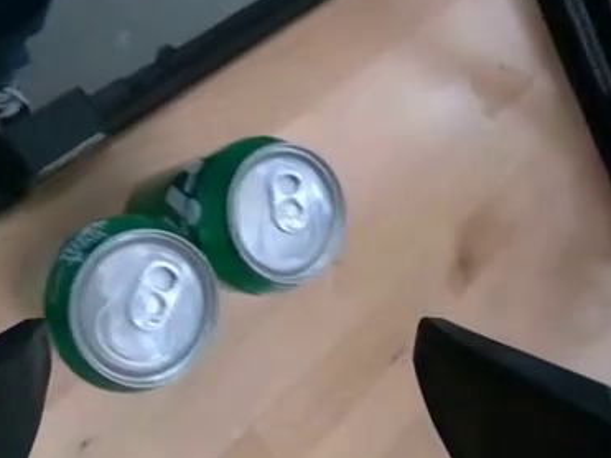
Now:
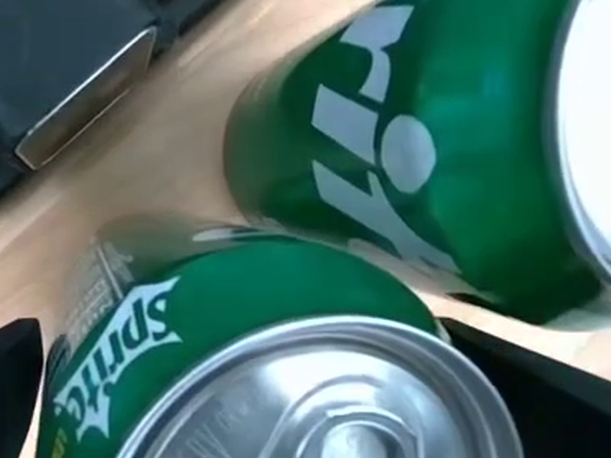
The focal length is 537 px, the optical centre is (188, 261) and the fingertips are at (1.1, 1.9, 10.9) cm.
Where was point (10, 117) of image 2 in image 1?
[32, 163]
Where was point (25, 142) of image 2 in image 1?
[38, 177]
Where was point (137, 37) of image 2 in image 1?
[94, 135]
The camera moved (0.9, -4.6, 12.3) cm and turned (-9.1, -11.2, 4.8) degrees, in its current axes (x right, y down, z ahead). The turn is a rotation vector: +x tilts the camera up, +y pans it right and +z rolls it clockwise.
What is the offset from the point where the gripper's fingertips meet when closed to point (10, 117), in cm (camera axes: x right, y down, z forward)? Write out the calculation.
In image 1: (32, 163)
Lens distortion: small
Without the rotation = (32, 163) rotated by (9.1, 11.2, -4.8) degrees = (126, 86)
Disparity in x = 126 - 10 = 116 px
Pixels from centre = 126 - 188 = -62 px
Depth = (focal length * move right - pixels from centre * move ahead) / disparity = (537 * 0.9 - (-62) * 12.3) / 116 = (483.3 - (-762.6)) / 116 = 1245.9 / 116 = 10.7 cm
Right of the camera = (x - centre x) * depth / focal length = (10 - 188) * 10.7 / 537 = -3.5 cm
Down from the camera = (y - centre y) * depth / focal length = (117 - 261) * 10.7 / 537 = -2.9 cm
Offset = (right, down, depth) - fingertips = (-3.5, -2.9, 10.7) - (1.1, 1.9, 10.9) = (-4.6, -4.8, -0.2) cm
Between the fingers? no
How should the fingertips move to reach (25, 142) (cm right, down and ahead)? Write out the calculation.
In image 1: (38, 177)
Lens distortion: small
Without the rotation = (38, 177) rotated by (9.1, 11.2, -4.8) degrees = (133, 100)
Disparity in x = 133 - 25 = 108 px
Pixels from centre = 133 - 188 = -55 px
Depth = (focal length * move right - pixels from centre * move ahead) / disparity = (537 * 0.9 - (-55) * 12.3) / 108 = (483.3 - (-676.5)) / 108 = 1159.8 / 108 = 10.7 cm
Right of the camera = (x - centre x) * depth / focal length = (25 - 188) * 10.7 / 537 = -3.2 cm
Down from the camera = (y - centre y) * depth / focal length = (142 - 261) * 10.7 / 537 = -2.4 cm
Offset = (right, down, depth) - fingertips = (-3.2, -2.4, 10.7) - (1.1, 1.9, 10.9) = (-4.3, -4.3, -0.2) cm
Between the fingers? no
